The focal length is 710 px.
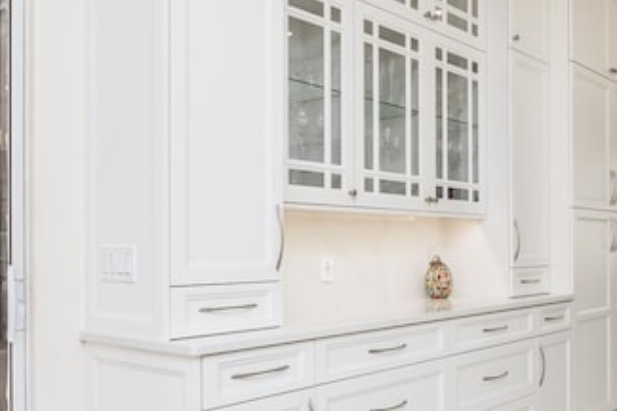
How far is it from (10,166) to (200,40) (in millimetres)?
780

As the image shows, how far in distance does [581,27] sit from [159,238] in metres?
3.07

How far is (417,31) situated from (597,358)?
7.60 ft

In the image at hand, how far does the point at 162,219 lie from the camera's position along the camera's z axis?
226 cm

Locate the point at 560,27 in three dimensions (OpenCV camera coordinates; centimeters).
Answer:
(148, -105, 407)

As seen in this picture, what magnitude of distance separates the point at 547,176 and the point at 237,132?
2.25m

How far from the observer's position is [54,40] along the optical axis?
8.48 feet

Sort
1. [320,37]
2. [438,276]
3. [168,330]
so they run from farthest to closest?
[438,276] → [320,37] → [168,330]

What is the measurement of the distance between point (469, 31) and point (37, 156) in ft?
7.19

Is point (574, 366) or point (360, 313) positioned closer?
point (360, 313)

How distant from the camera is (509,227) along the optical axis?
12.0 feet

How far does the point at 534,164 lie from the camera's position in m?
3.91

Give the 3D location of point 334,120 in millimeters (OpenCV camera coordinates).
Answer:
(113, -342, 2928)

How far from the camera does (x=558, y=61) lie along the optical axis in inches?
159

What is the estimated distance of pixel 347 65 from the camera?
2990 millimetres

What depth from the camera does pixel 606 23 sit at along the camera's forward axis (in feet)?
14.4

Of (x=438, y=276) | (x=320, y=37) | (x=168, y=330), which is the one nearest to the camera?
(x=168, y=330)

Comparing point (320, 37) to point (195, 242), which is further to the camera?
point (320, 37)

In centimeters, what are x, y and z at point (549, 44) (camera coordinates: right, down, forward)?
(142, -95, 408)

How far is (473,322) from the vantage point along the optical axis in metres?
3.18

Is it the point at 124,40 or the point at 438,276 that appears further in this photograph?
the point at 438,276

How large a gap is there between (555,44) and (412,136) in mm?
1393

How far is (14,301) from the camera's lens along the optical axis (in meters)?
2.51
